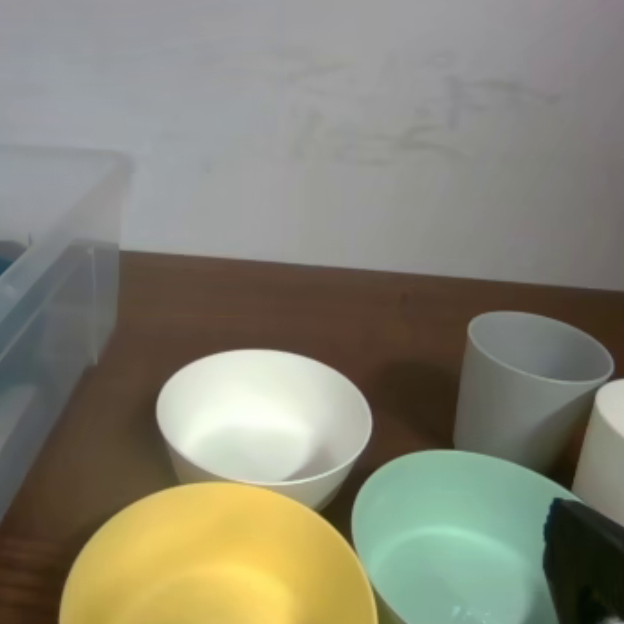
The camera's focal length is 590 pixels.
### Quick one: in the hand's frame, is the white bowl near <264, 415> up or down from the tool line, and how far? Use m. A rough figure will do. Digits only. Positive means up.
-0.14

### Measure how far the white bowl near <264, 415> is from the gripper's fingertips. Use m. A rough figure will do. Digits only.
0.29

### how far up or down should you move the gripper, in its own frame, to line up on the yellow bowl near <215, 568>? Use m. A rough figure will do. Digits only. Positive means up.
-0.15

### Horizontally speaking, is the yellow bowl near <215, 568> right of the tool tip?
no

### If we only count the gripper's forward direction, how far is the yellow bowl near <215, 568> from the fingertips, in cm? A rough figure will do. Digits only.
13

